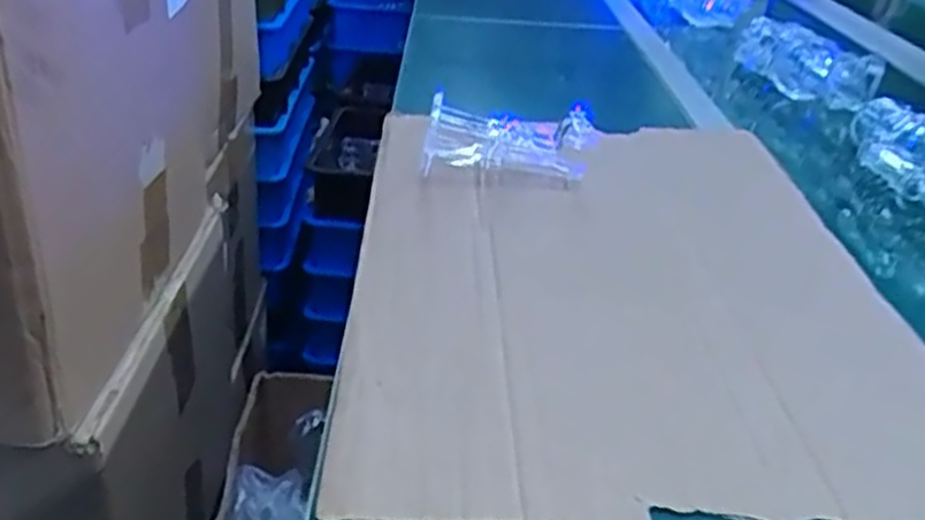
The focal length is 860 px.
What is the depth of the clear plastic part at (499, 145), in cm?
70.3
